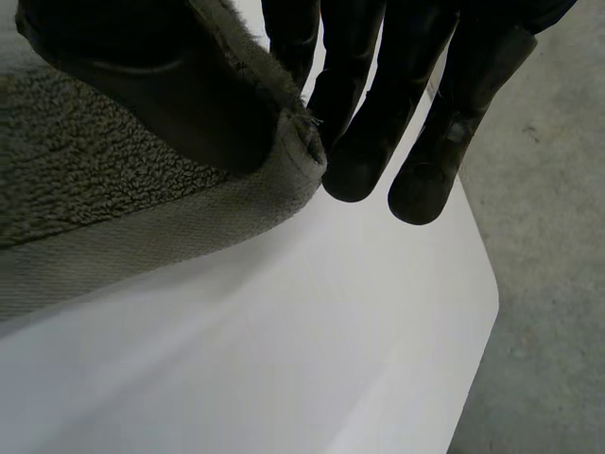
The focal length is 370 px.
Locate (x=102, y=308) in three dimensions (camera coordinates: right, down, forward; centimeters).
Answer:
(-8.5, 3.7, 16.0)

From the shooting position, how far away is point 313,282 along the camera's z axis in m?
0.26

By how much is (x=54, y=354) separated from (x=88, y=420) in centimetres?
3.1

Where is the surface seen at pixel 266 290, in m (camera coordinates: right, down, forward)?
(-0.020, 0.040, 0.226)

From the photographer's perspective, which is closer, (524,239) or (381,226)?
(381,226)

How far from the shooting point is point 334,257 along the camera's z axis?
28.0 cm

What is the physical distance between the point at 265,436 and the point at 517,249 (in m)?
0.50

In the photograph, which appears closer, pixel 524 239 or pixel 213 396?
pixel 213 396

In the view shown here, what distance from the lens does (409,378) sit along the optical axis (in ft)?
1.09

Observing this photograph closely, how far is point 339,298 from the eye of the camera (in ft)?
0.90

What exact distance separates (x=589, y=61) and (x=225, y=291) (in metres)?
0.50

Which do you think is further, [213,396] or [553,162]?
[553,162]

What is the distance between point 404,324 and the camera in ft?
1.11

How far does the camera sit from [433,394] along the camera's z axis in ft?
1.19

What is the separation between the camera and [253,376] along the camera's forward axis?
208 millimetres

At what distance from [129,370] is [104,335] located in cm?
1.9

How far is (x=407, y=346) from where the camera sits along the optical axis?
33.7 cm

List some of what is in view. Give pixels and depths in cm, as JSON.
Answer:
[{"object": "concrete floor", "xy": [548, 283], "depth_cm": 54.6}]
